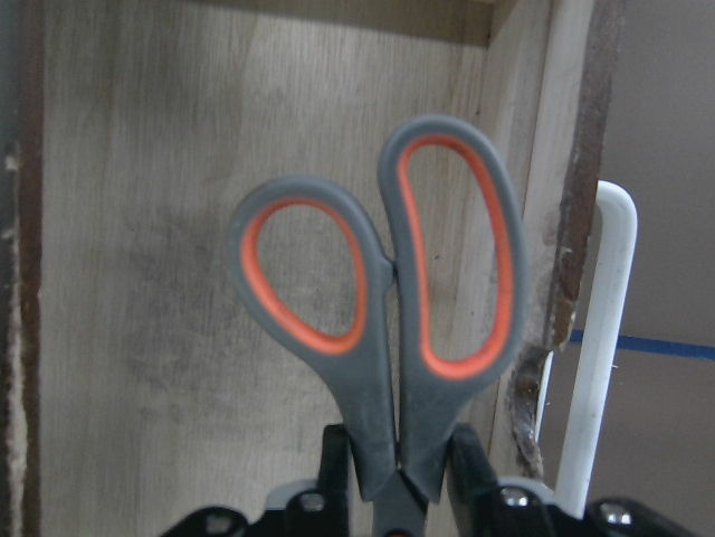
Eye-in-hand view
pixel <256, 399> range from camera = 9.2in.
pixel <465, 320> range from camera = 8.8in.
pixel <32, 351> range from camera = 5.7in.
pixel <181, 142> range from camera = 8.4in.
pixel <10, 425> range from camera = 5.6in.
pixel <160, 144> range from camera = 8.4in.
